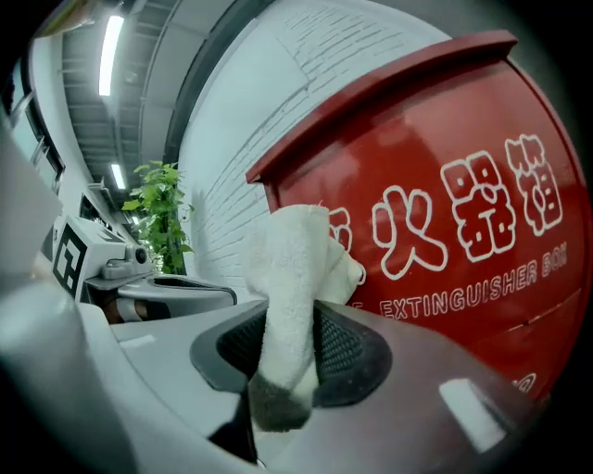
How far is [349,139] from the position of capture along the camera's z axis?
0.345 ft

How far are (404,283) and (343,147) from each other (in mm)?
123

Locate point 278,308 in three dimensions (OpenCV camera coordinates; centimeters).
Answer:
(-1.1, 5.1, 8.6)

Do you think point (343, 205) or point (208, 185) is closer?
point (343, 205)

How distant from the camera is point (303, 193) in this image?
0.467 ft

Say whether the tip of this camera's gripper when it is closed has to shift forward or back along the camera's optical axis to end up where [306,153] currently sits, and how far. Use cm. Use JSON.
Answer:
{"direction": "forward", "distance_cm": 2.9}

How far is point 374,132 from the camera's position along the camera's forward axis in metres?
0.09

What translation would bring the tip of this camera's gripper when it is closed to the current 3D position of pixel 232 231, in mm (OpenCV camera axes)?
(-346, -54, 637)

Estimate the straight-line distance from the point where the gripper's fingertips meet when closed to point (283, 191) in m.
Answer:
0.12

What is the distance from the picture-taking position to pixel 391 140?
8.4 cm

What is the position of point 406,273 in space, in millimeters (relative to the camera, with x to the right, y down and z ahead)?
(81, 30, 84)

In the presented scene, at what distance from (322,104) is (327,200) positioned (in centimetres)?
9.3

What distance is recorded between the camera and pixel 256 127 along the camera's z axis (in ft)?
1.79

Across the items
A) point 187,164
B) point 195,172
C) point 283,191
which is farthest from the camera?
point 187,164

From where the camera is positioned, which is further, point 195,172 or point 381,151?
point 195,172

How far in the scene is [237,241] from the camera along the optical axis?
71.0cm

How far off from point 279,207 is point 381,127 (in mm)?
133

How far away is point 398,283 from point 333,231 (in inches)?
2.69

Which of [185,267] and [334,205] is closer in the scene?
[334,205]

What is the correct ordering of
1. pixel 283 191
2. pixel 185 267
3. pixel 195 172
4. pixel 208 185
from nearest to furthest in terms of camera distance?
pixel 283 191
pixel 208 185
pixel 195 172
pixel 185 267

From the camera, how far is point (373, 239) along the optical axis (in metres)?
0.10

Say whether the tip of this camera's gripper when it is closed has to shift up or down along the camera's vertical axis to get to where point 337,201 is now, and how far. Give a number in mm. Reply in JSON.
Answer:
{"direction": "up", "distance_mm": 80}

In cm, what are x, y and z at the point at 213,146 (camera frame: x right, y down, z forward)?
(-62.2, -65.3, 88.1)

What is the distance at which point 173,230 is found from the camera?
981 mm

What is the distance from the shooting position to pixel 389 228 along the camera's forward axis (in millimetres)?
91

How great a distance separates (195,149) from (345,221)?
73.82 inches

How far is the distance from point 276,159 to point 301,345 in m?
0.18
